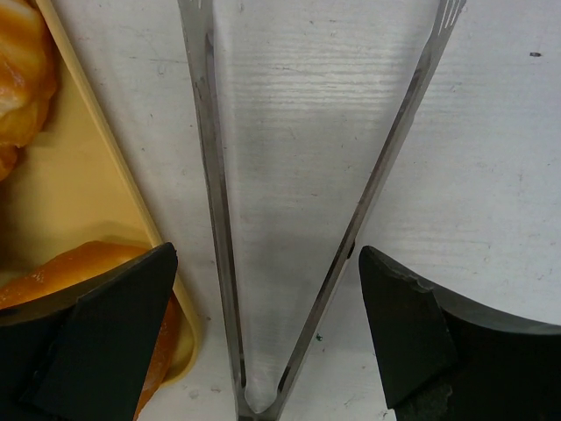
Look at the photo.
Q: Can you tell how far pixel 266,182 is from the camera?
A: around 171 mm
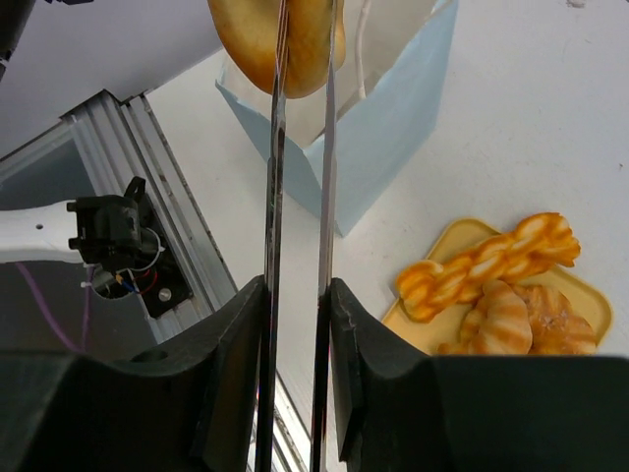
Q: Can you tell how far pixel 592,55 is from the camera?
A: around 547 mm
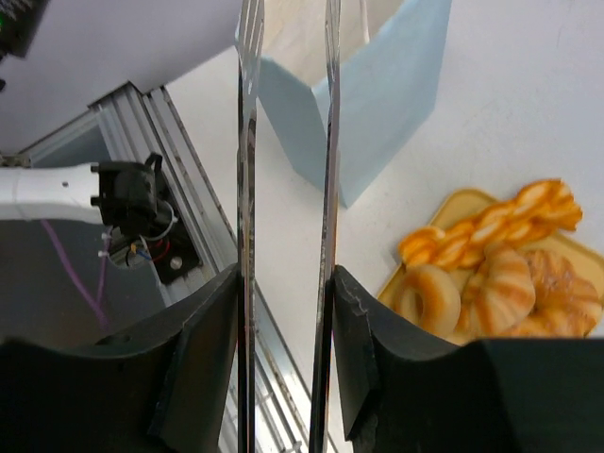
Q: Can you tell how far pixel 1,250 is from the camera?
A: around 652 mm
